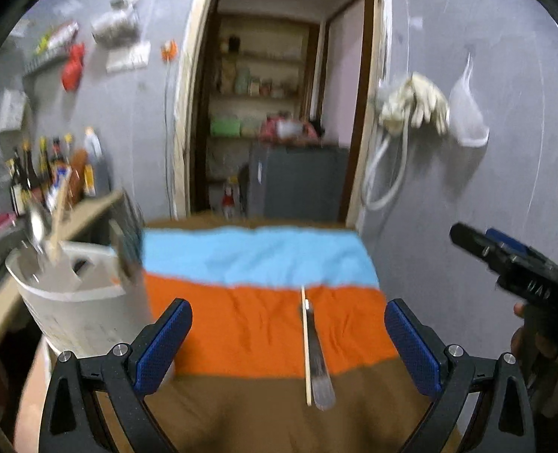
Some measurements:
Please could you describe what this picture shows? A black gripper is held over a table with a blue, orange and brown surface, where a slim pale stick and a dark-handled utensil lie near a white container, with a doorway and shelves behind.
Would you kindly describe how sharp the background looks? The background looks soft and out of focus.
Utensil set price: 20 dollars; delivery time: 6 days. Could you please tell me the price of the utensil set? The utensil set costs 20 dollars.
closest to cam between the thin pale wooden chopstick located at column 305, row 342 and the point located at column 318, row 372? The point located at column 318, row 372.
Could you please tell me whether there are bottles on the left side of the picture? Yes, there are.
